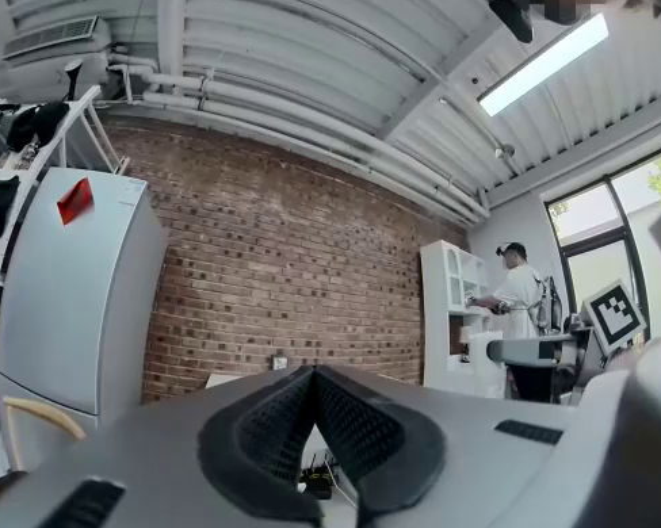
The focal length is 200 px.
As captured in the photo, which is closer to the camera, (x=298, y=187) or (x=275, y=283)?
(x=275, y=283)

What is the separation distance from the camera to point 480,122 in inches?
61.95

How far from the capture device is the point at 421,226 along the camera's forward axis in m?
2.236

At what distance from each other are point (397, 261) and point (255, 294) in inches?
51.43

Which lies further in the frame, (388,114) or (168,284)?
(388,114)

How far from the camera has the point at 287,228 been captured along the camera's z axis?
1462mm

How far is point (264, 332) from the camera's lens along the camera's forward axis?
1203 mm

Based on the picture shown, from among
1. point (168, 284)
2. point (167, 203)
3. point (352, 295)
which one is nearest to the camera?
point (168, 284)

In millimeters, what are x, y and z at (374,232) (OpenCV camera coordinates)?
(403, -290, 1854)

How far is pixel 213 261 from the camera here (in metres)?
1.160

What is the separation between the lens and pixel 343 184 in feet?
6.033

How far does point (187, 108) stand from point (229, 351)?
176.4 cm

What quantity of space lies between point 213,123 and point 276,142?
1.873 feet

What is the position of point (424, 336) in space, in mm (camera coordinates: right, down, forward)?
(909, 687, 1835)

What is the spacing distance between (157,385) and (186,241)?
88.8cm

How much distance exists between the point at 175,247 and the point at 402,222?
2024 mm

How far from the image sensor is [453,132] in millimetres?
1727

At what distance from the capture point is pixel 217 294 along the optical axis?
1125mm

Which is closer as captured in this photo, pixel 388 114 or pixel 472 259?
pixel 388 114

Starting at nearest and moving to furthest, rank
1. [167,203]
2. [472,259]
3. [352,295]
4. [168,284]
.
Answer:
[168,284], [167,203], [352,295], [472,259]

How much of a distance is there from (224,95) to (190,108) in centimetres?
29.9

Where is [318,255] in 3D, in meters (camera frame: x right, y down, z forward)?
(-0.085, -0.066, 1.524)

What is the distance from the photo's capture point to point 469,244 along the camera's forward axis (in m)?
2.740
